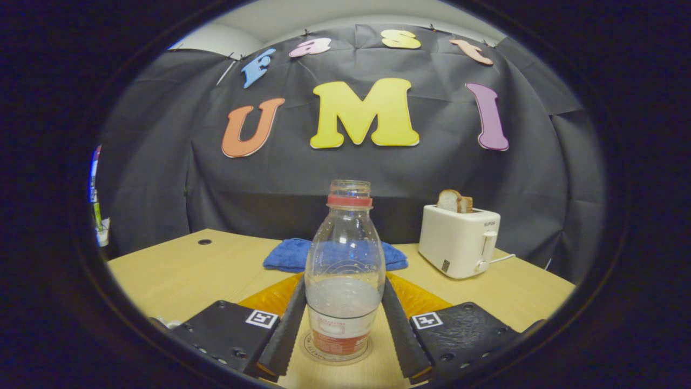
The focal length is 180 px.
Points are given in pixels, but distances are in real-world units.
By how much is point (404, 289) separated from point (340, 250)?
59 mm

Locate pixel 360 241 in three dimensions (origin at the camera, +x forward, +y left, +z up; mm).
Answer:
(101, -9, -29)

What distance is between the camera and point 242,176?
0.632 meters

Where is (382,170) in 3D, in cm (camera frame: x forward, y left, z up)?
(51.6, -11.0, 9.6)

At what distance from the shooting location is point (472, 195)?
465 millimetres

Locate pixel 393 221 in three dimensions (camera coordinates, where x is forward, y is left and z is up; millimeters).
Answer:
(538, -150, -83)

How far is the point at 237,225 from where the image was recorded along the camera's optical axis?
2.159 ft

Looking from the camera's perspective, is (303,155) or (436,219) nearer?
(436,219)

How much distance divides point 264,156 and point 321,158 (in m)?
0.247

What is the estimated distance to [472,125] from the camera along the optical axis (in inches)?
16.16

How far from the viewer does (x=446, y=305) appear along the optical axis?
72 millimetres

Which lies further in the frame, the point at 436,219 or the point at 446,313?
the point at 436,219

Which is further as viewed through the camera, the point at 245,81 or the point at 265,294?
the point at 245,81

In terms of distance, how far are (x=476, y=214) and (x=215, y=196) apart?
1001mm

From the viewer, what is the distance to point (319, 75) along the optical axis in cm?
55.5

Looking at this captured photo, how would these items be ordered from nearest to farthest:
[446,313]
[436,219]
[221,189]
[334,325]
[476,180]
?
[446,313] < [334,325] < [436,219] < [476,180] < [221,189]

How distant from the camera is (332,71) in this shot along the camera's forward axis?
54.0 centimetres

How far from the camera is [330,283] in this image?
0.306 ft

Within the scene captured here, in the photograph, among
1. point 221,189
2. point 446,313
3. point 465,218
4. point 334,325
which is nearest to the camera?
point 446,313

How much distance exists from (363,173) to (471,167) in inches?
14.15

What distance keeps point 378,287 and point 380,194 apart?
0.437m

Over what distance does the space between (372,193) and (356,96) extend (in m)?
0.395

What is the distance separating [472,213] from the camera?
308 millimetres
